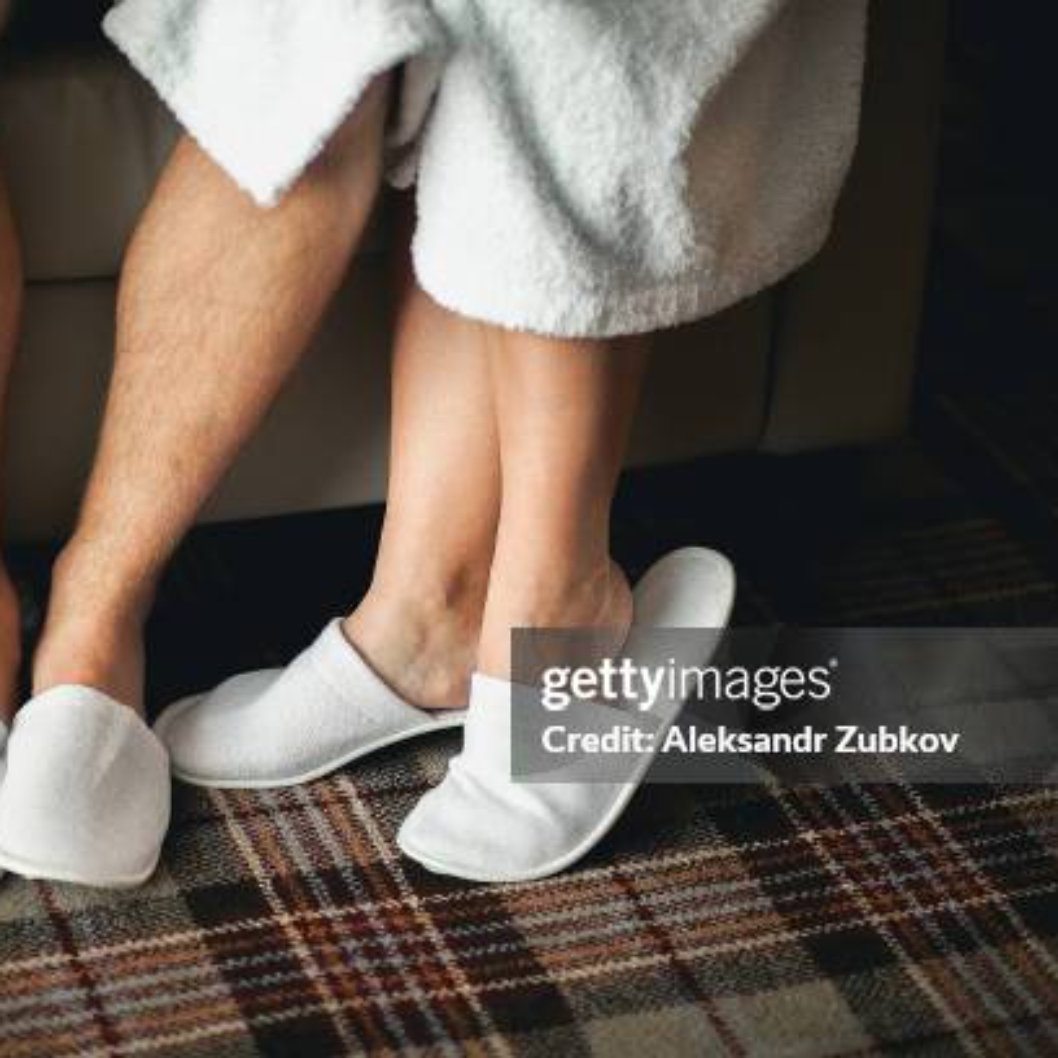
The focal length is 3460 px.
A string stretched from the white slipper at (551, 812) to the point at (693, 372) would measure 0.37 metres.
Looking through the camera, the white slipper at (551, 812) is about 2.13 metres away.
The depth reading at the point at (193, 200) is 2.09 metres.
